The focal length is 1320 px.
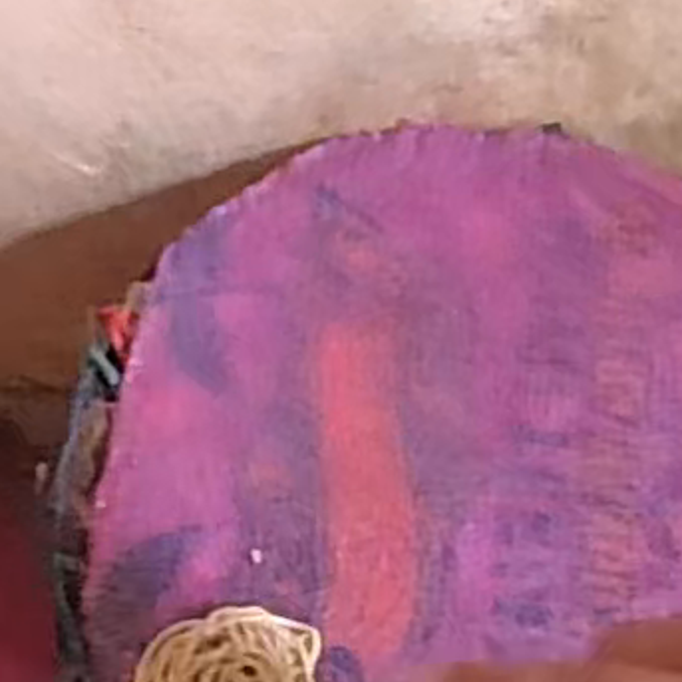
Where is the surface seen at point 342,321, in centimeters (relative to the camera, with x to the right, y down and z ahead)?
(0.1, -0.8, 57.8)

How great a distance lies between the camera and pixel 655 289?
575mm

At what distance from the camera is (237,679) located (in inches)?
19.30

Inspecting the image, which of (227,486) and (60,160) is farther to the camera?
(60,160)

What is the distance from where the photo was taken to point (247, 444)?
0.548m

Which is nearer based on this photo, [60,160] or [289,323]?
[289,323]

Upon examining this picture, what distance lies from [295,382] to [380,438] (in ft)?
0.147

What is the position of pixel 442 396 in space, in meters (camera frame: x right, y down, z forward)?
(0.043, 0.024, 0.561)

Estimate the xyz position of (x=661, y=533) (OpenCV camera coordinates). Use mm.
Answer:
(129, 78, 523)

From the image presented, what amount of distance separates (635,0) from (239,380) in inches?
9.25

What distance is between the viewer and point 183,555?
20.61 inches

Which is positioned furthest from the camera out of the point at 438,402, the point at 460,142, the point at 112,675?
the point at 460,142

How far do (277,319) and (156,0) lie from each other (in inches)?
5.59

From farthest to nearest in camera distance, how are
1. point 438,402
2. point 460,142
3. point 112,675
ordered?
point 460,142 → point 438,402 → point 112,675

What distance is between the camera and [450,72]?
0.603m

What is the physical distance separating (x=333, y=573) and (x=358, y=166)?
0.661ft

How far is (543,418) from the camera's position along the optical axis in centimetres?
55.4

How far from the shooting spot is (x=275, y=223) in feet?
1.974

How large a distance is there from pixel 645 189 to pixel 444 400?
14.1 cm

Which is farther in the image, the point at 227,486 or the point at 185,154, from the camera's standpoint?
the point at 185,154

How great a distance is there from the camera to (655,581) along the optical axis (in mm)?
511

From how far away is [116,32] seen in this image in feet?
1.902

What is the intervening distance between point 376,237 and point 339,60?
79 millimetres
